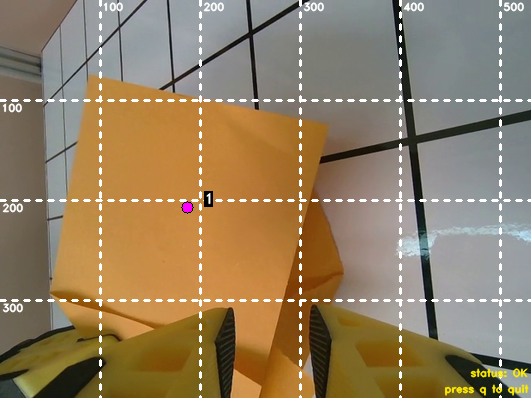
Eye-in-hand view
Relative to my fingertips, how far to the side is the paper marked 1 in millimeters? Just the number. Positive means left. 35
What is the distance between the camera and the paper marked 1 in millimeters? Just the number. 137
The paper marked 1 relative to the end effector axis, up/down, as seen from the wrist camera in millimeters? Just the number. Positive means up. 9
